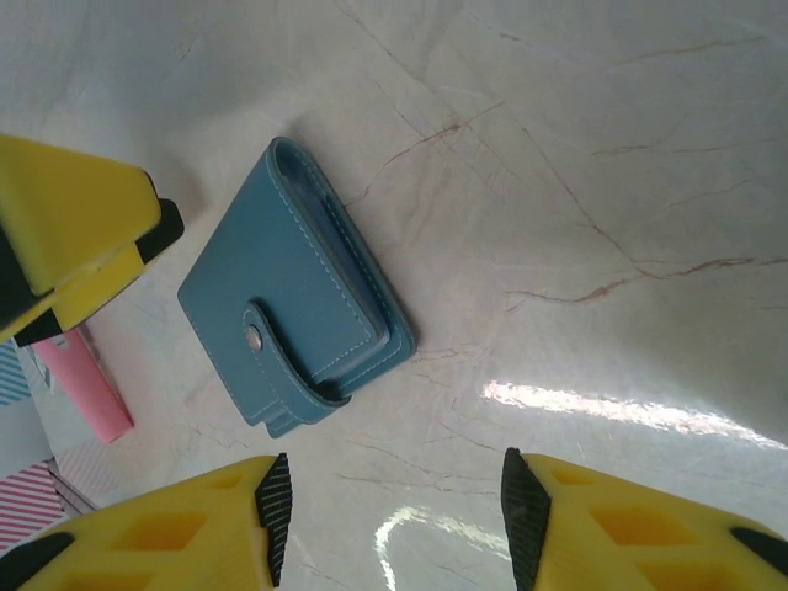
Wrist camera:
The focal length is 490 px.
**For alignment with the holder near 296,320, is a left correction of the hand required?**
Yes.

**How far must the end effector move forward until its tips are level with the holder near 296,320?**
7.3cm.

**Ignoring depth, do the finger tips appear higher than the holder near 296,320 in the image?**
No.

